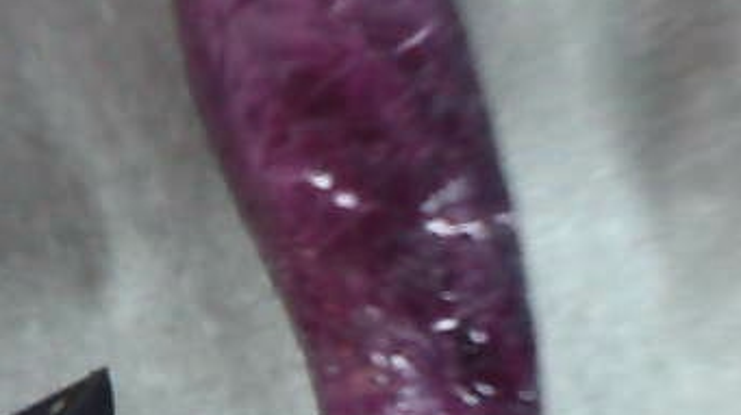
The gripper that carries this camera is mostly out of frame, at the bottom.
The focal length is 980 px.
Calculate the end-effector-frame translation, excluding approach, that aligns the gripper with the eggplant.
0.7 cm to the left / 1.4 cm up
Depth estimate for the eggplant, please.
12.7 cm
